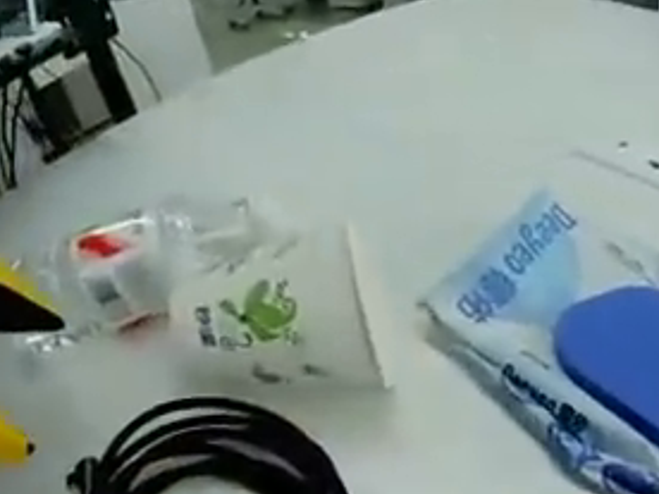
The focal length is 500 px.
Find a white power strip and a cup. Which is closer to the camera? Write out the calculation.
White power strip: pixel (631, 165), depth ≈ 28.5 cm
Cup: pixel (292, 316), depth ≈ 18.1 cm
Compare the depths: 18.1 < 28.5
Closer: cup
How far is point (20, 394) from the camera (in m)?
0.261
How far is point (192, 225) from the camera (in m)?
0.249
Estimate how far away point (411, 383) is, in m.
0.213
